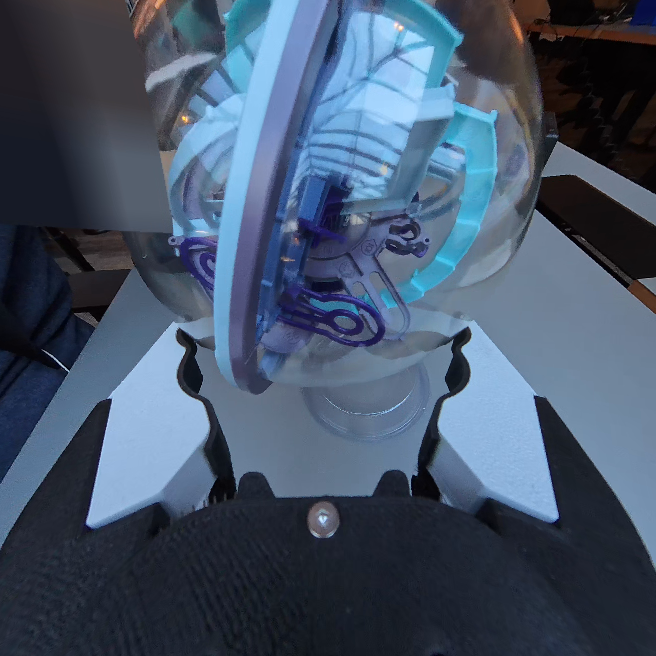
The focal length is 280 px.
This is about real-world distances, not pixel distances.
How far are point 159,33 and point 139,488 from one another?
10.6 cm

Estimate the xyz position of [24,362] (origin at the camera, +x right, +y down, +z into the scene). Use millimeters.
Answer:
(-286, 32, 259)

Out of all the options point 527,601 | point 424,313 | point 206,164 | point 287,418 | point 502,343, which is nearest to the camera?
point 527,601

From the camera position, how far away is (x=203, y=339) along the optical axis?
95mm

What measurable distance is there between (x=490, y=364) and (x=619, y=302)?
0.311 meters

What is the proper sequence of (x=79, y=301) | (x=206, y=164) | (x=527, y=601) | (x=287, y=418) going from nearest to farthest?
1. (x=527, y=601)
2. (x=206, y=164)
3. (x=287, y=418)
4. (x=79, y=301)

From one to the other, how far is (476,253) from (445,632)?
83 mm

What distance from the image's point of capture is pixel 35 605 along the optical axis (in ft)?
0.143

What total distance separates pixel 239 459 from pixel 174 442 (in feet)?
0.535

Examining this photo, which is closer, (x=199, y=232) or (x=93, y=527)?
(x=93, y=527)

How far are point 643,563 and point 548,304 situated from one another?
11.90 inches

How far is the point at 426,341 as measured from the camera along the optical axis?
9.7cm

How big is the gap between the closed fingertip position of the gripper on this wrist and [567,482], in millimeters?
117

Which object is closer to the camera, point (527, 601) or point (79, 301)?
point (527, 601)

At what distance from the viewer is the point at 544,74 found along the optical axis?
9.151 feet

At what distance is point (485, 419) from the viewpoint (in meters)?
0.073

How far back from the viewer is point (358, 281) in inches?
3.00

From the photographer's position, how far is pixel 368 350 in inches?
3.68

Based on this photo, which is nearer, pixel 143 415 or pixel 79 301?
pixel 143 415

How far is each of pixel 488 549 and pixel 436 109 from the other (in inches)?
3.40

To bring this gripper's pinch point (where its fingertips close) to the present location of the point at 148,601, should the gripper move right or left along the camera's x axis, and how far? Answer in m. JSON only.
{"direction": "left", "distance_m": 0.025}

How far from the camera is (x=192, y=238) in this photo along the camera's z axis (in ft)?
0.259

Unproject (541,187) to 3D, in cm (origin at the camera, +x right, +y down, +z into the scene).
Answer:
(34.2, -22.5, 44.0)

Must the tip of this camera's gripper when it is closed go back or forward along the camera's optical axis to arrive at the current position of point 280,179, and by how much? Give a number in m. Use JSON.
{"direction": "back", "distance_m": 0.097}

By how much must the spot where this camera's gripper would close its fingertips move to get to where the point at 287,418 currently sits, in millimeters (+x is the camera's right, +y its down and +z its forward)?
(-32, 89, 76)

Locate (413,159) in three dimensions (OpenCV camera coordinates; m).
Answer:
(0.020, -0.039, 0.064)

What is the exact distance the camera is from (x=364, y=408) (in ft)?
0.753
